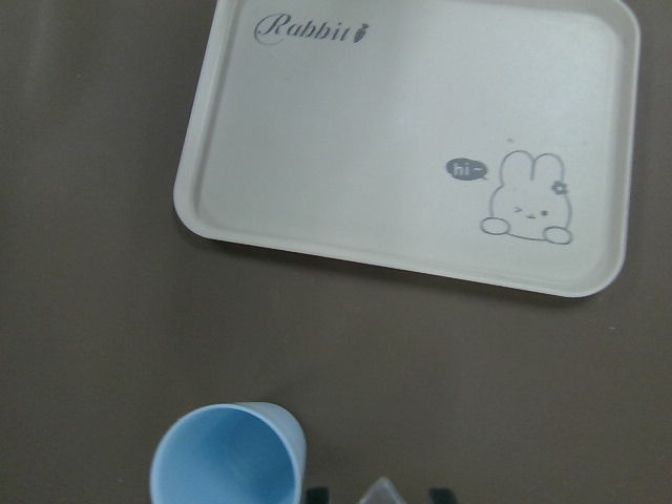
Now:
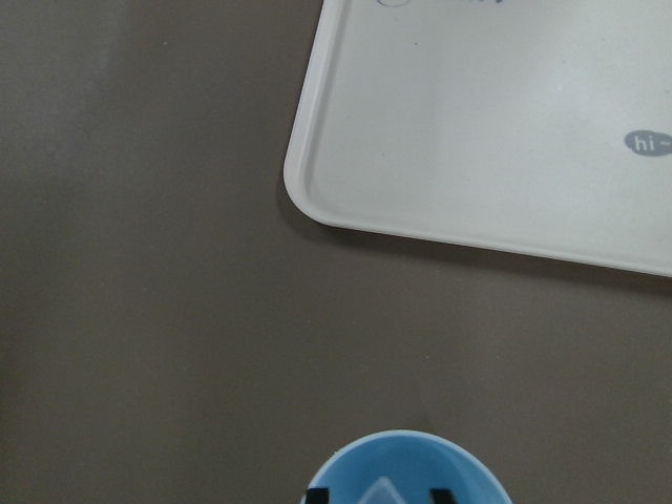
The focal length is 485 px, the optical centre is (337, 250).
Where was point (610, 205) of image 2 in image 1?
[430, 220]
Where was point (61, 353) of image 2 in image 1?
[6, 341]
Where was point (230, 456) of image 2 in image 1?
[137, 417]
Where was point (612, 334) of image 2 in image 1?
[422, 322]
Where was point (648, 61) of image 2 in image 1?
[472, 97]
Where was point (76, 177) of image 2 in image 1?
[9, 197]
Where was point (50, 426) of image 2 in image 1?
[1, 398]
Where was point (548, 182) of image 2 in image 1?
[385, 201]
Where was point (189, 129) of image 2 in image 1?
[101, 155]
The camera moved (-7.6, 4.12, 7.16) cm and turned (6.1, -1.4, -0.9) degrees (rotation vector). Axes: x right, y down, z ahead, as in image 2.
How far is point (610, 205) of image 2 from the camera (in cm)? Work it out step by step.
Same point in image 1: (430, 220)
Lens distortion: small
Without the rotation = (430, 220) rotated by (-6.1, 1.4, 0.9) degrees = (442, 273)
Parallax in x = 442 - 610 = -168 px
Pixels from centre = 442 - 337 = 105 px
Depth = (focal length × move right - pixels from centre × move ahead) / parallax = (485 × (-7.6) - 105 × 7.16) / (-168) = (-3686 - 751.8) / (-168) = -4437.8 / (-168) = 26.4 cm
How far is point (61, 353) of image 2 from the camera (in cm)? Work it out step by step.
Same point in image 1: (6, 341)
Lens distortion: small
Without the rotation = (6, 341) rotated by (-6.1, 1.4, 0.9) degrees = (13, 389)
Parallax in x = 13 - 61 = -48 px
Pixels from centre = 13 - 337 = -324 px
Depth = (focal length × move right - pixels from centre × move ahead) / parallax = (485 × (-7.6) - (-324) × 7.16) / (-48) = (-3686 - (-2319.84)) / (-48) = -1366.16 / (-48) = 28.5 cm
